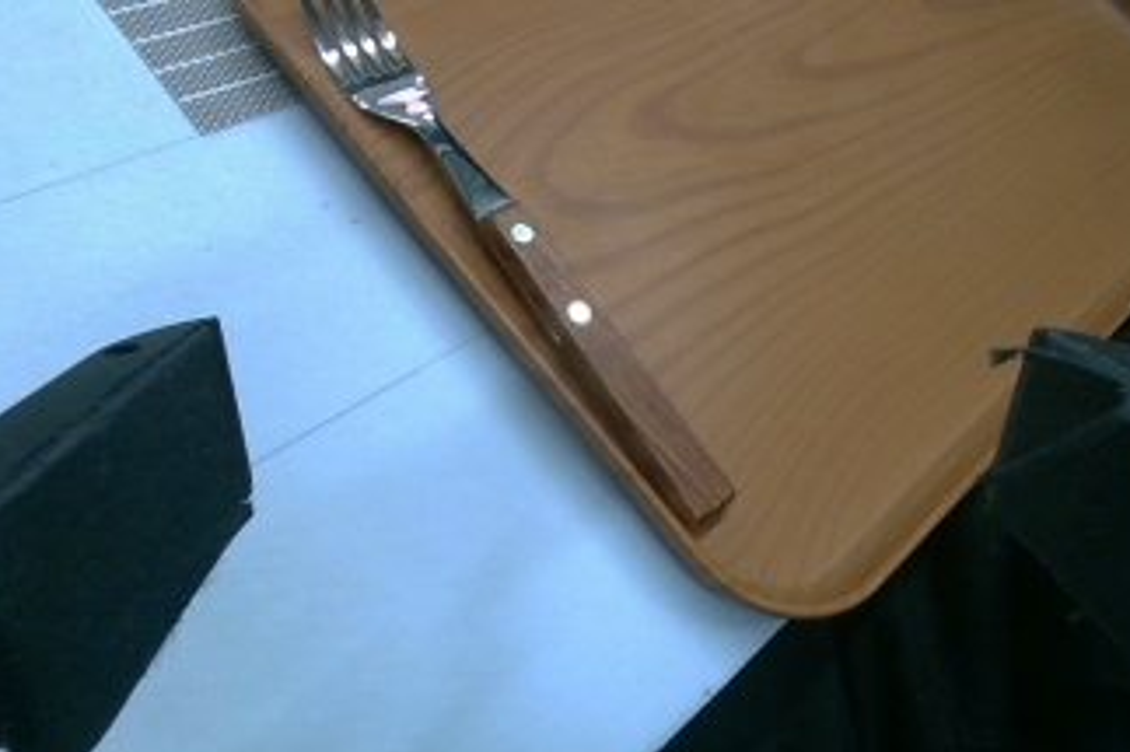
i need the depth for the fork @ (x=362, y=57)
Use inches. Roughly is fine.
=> Roughly 9 inches.
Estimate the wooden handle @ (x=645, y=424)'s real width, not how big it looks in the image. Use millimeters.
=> That'd be about 16 millimeters.
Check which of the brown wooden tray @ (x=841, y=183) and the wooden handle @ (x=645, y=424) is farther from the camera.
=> The brown wooden tray, by depth.
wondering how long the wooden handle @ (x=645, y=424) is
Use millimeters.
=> I'd put the wooden handle @ (x=645, y=424) at 100 millimeters.
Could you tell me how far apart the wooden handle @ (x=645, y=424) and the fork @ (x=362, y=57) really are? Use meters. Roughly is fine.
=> Roughly 0.14 meters in a straight line.
